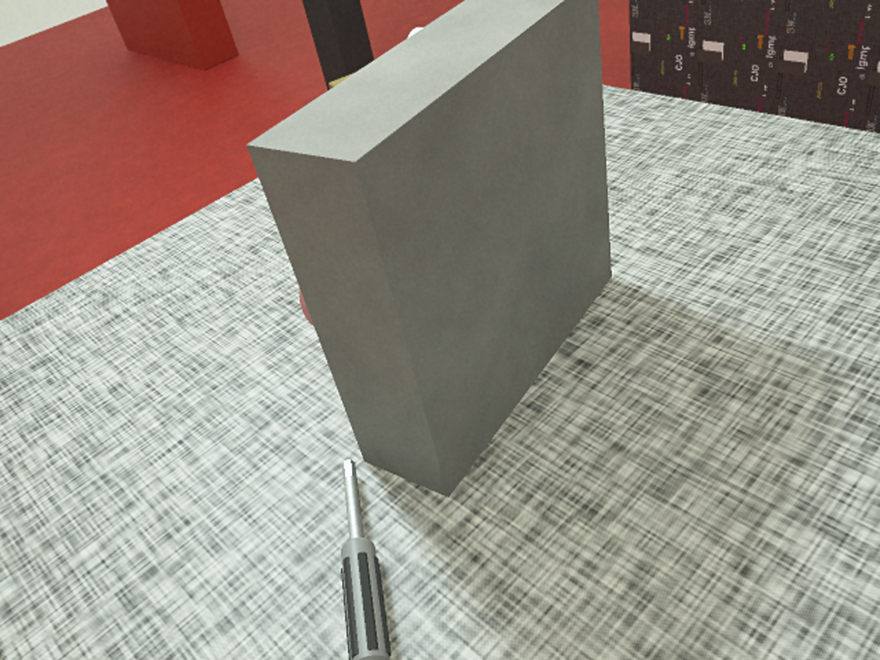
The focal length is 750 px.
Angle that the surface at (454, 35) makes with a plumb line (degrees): 90 deg
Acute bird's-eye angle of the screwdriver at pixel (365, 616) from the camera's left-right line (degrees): 80 deg
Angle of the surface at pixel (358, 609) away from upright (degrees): 82 deg
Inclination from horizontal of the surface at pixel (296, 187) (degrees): 90 deg
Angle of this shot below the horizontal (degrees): 38 deg
